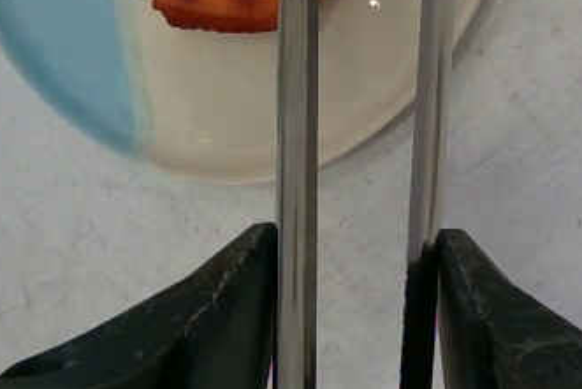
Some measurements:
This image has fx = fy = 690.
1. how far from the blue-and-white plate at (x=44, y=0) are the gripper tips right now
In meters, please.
0.18
